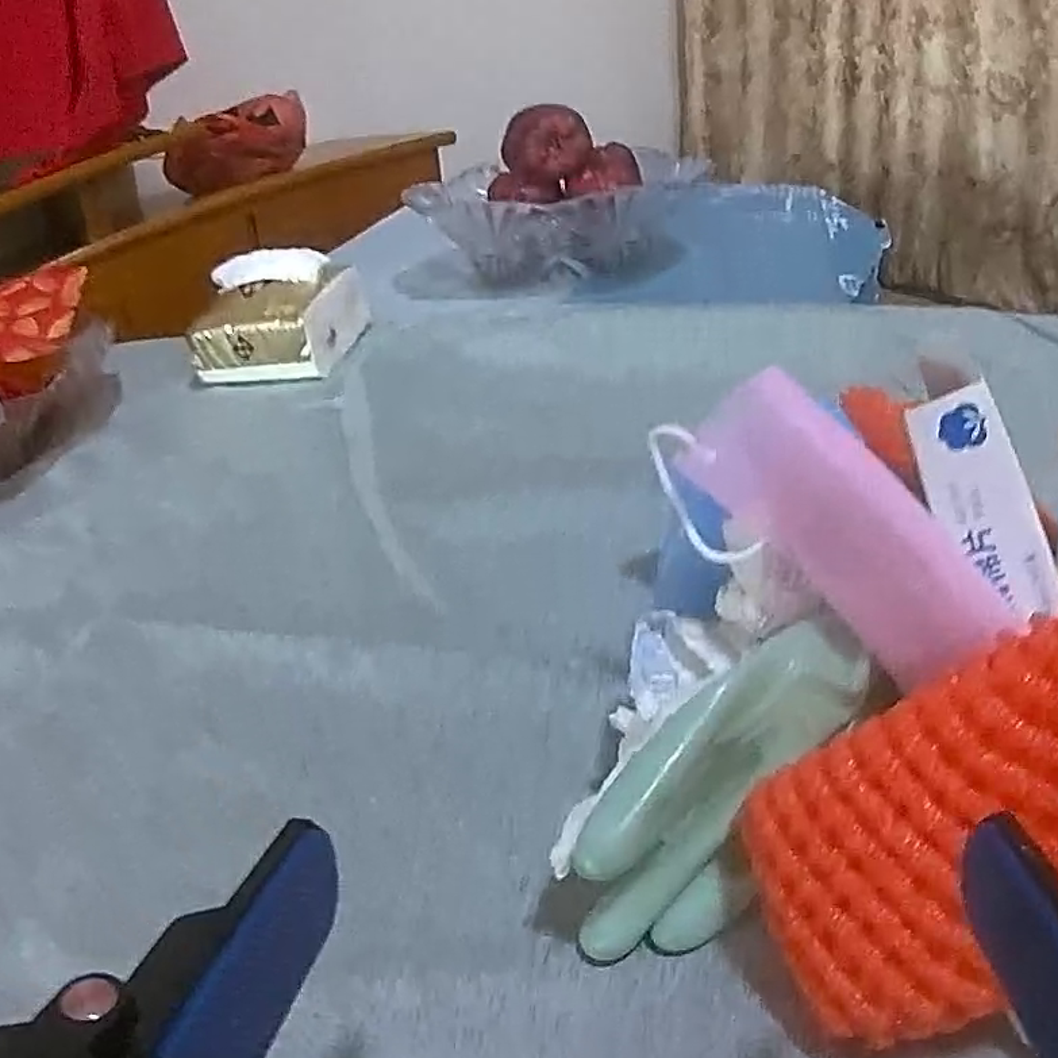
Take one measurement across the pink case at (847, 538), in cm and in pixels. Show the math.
Real size ≈ 3.5 cm
Edges: (808, 579), (901, 484)
Apparent size = √((901 − 808)² + (579 − 484)²) = 133 px
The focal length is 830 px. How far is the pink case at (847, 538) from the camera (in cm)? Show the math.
Distance from the camera = focal length × real size ÷ apparent size = 830 × 3.5 ÷ 133 = 21.8 cm
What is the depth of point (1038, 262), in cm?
190.0
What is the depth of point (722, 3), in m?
2.01
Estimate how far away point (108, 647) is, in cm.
30.3
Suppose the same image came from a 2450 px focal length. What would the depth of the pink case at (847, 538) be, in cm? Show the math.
Distance from the camera = focal length × real size ÷ apparent size = 2450 × 3.5 ÷ 133 = 64.5 cm
